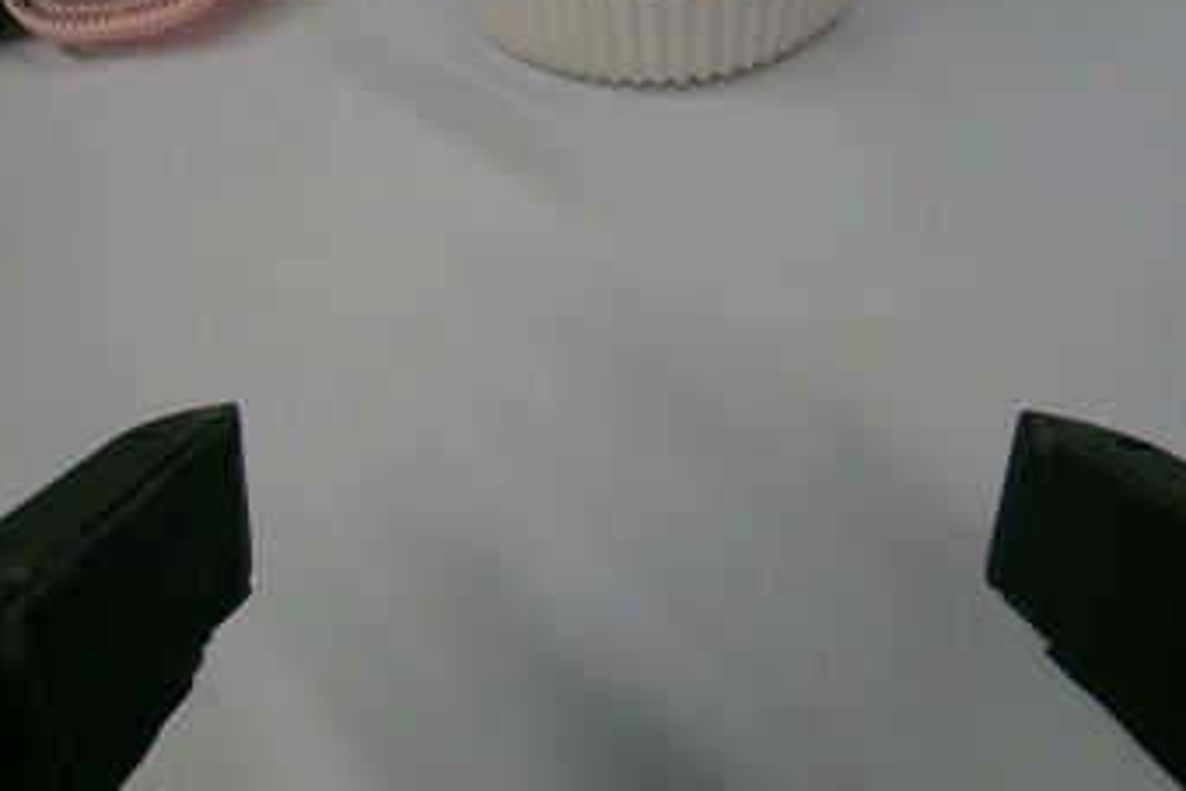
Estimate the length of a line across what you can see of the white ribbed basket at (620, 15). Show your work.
Real size ≈ 12.1 cm
Edges: (474, 17), (837, 17)
Apparent size = 837 - 474 = 363 px
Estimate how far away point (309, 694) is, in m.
0.144
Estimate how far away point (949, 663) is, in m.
0.131
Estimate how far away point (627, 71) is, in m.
0.240
